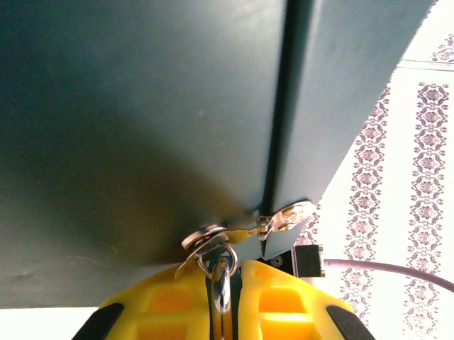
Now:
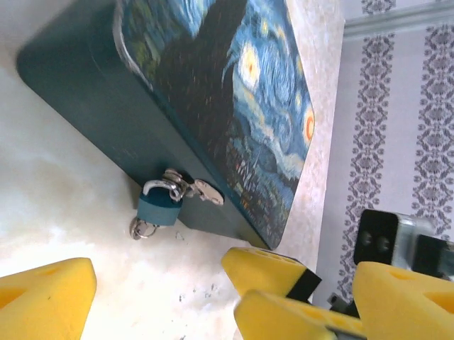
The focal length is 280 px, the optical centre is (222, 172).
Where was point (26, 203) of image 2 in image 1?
out of view
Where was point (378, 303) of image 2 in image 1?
on the gripper
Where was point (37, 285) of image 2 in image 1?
on the gripper
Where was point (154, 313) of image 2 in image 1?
out of view
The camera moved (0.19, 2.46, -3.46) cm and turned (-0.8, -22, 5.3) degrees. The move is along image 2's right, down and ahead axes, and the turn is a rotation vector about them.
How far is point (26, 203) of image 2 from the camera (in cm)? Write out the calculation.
Match in image 1: out of view, so can't triangulate
Depth ≈ 12.8 cm
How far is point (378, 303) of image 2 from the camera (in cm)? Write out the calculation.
Match in image 1: it moves with the camera, so can't triangulate
Depth ≈ 8.1 cm
